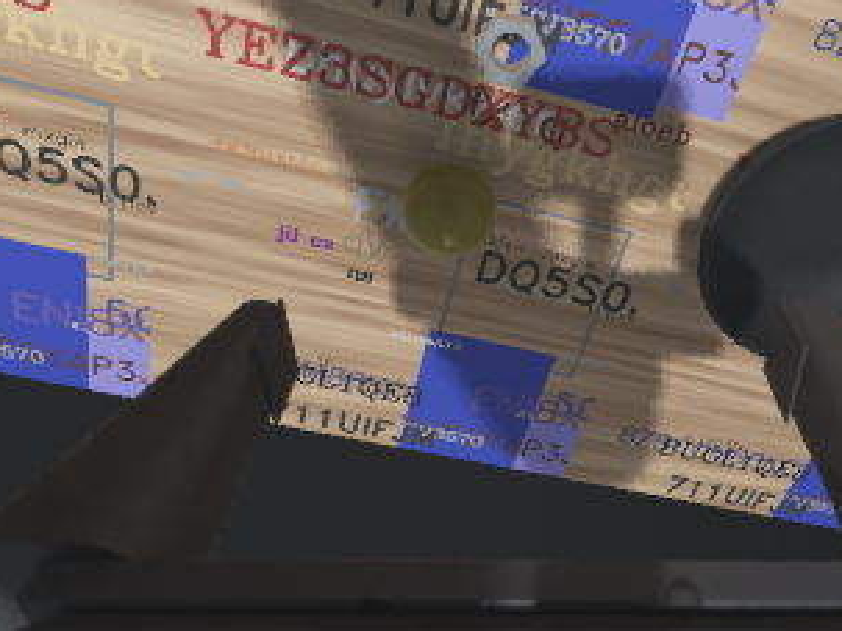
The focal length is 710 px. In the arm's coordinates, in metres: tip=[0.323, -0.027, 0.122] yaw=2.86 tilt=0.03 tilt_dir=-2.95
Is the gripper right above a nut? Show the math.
Nut: at (509, 70)
Going straight down, the gripper lands at: (516, 50)
Offset right in the picture: about -0.004 m
Offset up in the picture: about -0.005 m
Picture right, in the arm's axes = (cos(yaw), sin(yaw)) = (cos(2.86), sin(2.86)) = (-0.961, 0.278)
Picture up, in the arm's axes = (-sin(yaw), cos(yaw)) = (-0.278, -0.961)
Move = offset right * picture right + offset up * picture up = -0.004 * (-0.961, 0.278) + (-0.005) * (-0.278, -0.961) = (0.005, 0.004) m
New position = tip + move = (0.323, -0.027) + (0.005, 0.004) = (0.328, -0.023) m
Distance to move = sqrt(0.005^2 + 0.004^2) = 0.006 m
Lined up (within 0.02 m)? 0.006 < 0.02, so yes
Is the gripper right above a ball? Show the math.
Ball: at (448, 209)
Going straight down, the gripper lands at: (516, 50)
Offset right in the picture: about -0.030 m
Offset up in the picture: about -0.054 m
Picture right, in the arm's axes = (cos(yaw), sin(yaw)) = (cos(2.86), sin(2.86)) = (-0.961, 0.278)
Picture up, in the arm's axes = (-sin(yaw), cos(yaw)) = (-0.278, -0.961)
Move = offset right * picture right + offset up * picture up = -0.030 * (-0.961, 0.278) + (-0.054) * (-0.278, -0.961) = (0.044, 0.044) m
New position = tip + move = (0.323, -0.027) + (0.044, 0.044) = (0.367, 0.017) m
Distance to move = sqrt(0.044^2 + 0.044^2) = 0.062 m
Lined up (within 0.02 m)? 0.062 >= 0.02, so no
